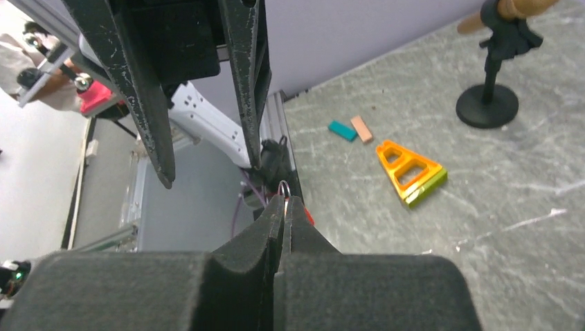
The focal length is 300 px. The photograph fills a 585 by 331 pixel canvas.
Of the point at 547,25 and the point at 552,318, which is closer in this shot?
the point at 552,318

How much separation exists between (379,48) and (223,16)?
30.39 inches

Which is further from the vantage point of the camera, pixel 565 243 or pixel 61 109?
pixel 61 109

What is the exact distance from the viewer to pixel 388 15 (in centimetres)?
74.1

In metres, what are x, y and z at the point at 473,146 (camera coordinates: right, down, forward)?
(0.358, -0.038, 0.585)

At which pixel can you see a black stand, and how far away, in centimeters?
[487, 106], 59.2 centimeters

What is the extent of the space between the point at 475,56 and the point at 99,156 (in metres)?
2.93

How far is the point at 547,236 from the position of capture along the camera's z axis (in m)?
0.47

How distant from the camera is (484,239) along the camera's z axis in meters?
0.50

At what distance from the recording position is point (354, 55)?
81.9cm

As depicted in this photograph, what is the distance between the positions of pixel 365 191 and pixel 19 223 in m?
2.52

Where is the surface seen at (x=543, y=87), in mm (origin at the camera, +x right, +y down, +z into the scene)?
(498, -155, 580)

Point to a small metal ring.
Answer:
(284, 186)

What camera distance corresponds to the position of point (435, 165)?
56.7 centimetres

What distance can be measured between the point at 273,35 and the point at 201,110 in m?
0.33

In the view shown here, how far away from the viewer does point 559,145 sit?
0.52 m

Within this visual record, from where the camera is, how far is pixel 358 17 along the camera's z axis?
733 mm

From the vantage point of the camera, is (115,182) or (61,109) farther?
(115,182)

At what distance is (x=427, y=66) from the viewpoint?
719 mm
